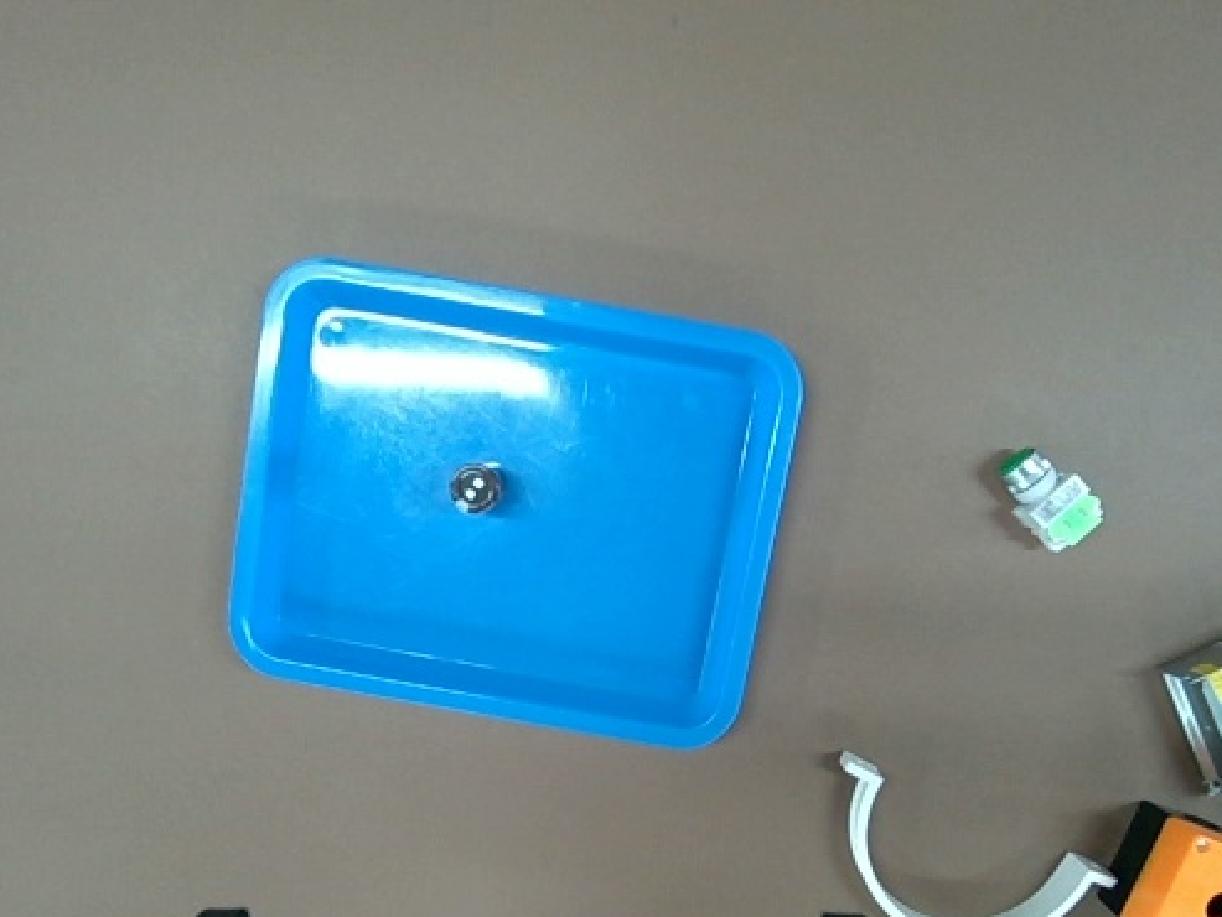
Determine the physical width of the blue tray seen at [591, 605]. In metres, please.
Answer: approx. 0.332 metres
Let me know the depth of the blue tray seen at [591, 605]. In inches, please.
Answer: approx. 25.0 inches
